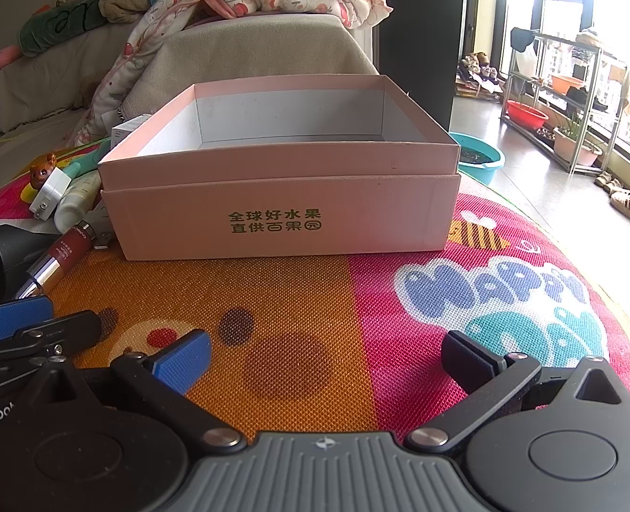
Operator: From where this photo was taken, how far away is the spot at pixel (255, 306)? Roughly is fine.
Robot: Approximately 176 mm
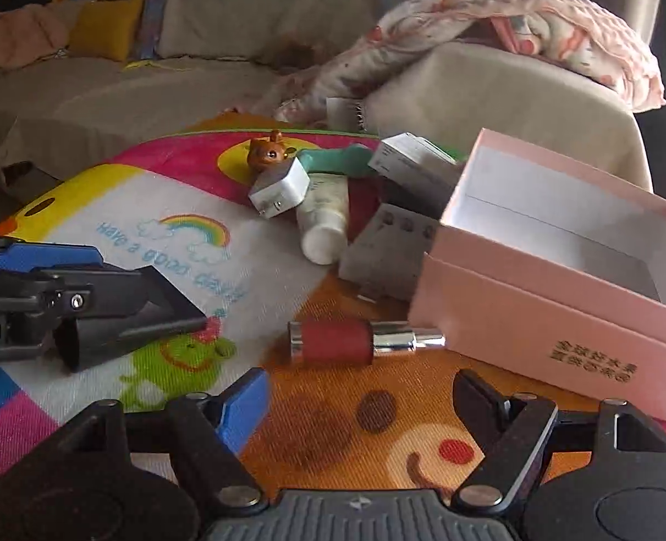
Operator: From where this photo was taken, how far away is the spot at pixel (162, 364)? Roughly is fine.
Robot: Approximately 180 mm
